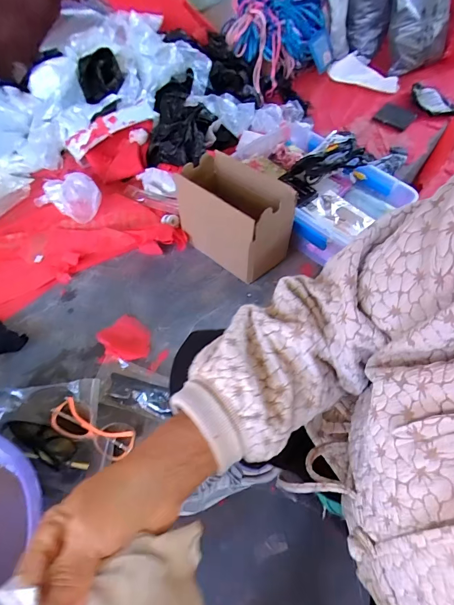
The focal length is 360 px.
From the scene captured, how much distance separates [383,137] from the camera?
1077 millimetres

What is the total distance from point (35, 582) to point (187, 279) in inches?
22.83

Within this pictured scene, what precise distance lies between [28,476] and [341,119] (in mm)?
1235

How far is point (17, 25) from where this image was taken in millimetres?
1108

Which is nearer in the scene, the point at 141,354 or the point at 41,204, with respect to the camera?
the point at 141,354

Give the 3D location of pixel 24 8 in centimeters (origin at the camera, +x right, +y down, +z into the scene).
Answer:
(-61.6, -89.4, 107.7)

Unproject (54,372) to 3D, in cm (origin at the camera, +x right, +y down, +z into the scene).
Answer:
(-30.5, 12.3, 62.9)

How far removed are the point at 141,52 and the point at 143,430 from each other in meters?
1.00

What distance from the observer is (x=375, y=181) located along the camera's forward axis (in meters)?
0.80

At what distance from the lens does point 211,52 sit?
107.7cm

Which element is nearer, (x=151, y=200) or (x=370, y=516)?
(x=370, y=516)

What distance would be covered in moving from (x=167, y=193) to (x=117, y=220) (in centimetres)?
14.1

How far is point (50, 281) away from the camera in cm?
73.5

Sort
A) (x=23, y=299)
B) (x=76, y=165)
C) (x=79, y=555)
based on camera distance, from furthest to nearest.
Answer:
(x=76, y=165) > (x=23, y=299) > (x=79, y=555)

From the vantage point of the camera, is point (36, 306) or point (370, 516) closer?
point (370, 516)

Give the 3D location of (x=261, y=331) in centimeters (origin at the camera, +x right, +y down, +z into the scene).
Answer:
(2.9, 2.5, 29.8)

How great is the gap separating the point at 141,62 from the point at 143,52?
1.10 inches

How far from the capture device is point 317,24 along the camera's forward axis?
1.19 meters

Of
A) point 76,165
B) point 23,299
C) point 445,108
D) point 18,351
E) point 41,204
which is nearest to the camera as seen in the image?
point 18,351

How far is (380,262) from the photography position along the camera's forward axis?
0.850 ft

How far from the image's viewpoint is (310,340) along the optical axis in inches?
11.42

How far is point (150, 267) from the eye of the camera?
749 millimetres

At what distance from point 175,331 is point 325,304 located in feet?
1.38
